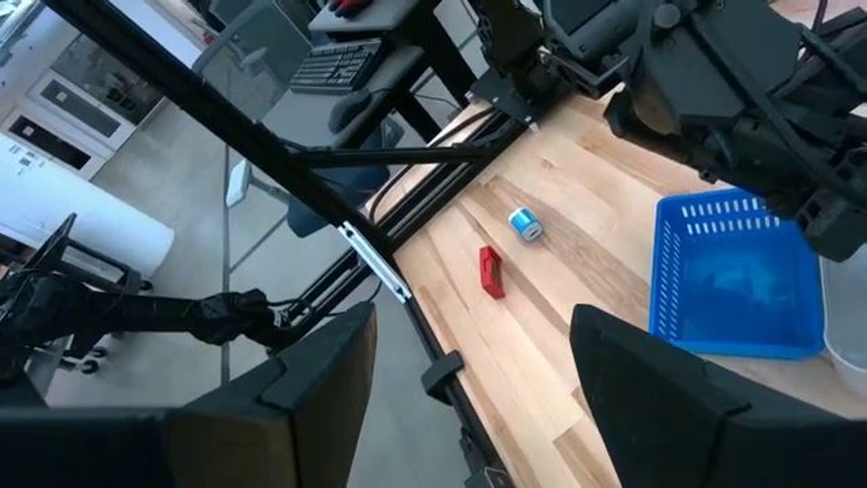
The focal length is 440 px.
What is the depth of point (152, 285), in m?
4.062
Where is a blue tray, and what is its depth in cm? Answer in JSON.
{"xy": [736, 286], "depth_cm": 40.4}
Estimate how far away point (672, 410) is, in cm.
6.8
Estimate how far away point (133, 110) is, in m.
5.109
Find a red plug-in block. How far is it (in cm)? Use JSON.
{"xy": [489, 258], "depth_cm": 56.4}
